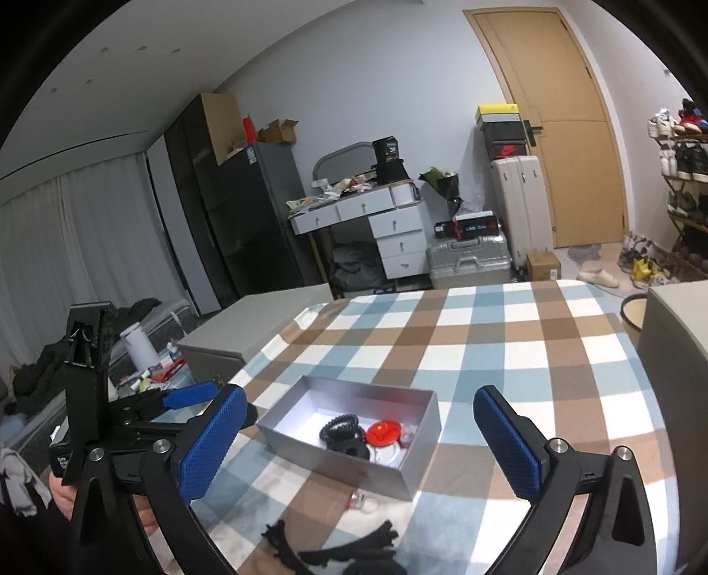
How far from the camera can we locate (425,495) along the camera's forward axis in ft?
0.673

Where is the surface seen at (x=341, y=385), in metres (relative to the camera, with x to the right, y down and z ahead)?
(-0.024, 0.093, 0.314)

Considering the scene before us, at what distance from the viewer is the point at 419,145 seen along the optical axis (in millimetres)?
1772

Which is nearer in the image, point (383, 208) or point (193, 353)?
point (193, 353)

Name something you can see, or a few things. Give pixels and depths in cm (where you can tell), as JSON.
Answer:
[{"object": "clear trinket", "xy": [363, 502]}, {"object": "open silver box", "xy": [411, 476], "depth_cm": 19.7}, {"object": "black bead bracelet", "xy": [337, 427]}]

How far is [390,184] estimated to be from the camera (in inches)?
62.81

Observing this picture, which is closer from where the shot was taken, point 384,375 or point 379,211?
point 384,375

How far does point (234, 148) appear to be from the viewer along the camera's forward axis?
201.0cm

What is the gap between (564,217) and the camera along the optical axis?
1601 mm

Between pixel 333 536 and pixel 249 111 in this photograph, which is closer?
pixel 333 536

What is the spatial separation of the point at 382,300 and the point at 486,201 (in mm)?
1640

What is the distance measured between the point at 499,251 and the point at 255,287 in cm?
204.3

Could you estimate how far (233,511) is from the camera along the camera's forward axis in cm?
22.2

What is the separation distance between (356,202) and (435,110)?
978 mm

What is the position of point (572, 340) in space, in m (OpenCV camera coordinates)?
(0.309, 0.049, 0.311)

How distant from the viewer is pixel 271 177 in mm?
1874

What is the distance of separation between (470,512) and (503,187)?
1.584 meters

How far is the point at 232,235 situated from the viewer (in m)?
2.254
